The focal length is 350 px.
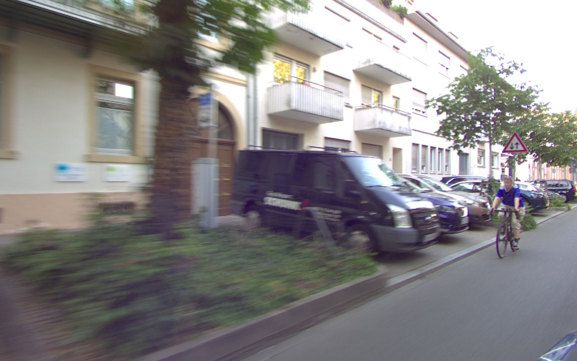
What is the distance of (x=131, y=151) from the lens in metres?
9.20

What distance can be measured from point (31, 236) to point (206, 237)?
9.50 ft

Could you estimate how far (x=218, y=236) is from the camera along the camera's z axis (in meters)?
6.99

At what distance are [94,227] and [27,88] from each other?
6047 mm

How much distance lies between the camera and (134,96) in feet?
30.1

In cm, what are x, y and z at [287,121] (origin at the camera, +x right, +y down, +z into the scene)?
(-6, -215, 1338)

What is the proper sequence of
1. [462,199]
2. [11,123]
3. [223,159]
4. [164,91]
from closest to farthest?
[164,91] < [11,123] < [462,199] < [223,159]

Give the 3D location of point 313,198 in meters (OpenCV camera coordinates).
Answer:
(0.51, 0.35, 7.24)

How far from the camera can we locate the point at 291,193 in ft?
25.1

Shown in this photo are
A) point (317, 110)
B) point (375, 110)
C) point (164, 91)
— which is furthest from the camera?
point (375, 110)

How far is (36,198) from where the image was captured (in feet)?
24.4

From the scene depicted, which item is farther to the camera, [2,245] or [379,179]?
[379,179]

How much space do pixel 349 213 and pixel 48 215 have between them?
21.5ft

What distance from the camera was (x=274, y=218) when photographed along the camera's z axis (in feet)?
26.2

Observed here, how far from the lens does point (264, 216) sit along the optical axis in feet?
26.5

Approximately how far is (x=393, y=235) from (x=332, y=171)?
1.75 metres

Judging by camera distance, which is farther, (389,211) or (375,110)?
(375,110)

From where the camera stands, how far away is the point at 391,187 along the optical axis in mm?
6845

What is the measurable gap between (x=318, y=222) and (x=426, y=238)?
1.93 m

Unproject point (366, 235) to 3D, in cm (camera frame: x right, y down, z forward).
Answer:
(140, 95, 646)

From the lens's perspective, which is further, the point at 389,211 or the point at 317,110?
the point at 317,110

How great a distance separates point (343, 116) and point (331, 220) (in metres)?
7.79

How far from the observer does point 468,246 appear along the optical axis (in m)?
8.22
